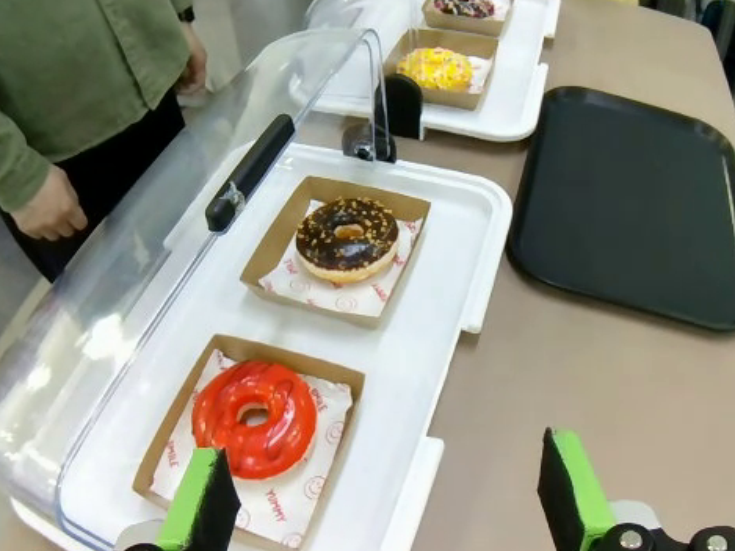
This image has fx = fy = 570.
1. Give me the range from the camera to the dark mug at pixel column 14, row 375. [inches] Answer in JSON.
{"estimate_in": null}
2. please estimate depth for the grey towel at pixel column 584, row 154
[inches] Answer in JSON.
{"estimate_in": null}
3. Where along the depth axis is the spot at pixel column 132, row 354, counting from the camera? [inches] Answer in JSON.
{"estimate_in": 10.0}
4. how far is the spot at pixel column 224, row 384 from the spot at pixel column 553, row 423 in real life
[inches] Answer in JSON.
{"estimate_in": 10.0}
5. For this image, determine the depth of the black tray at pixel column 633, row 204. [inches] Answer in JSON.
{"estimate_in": 22.3}
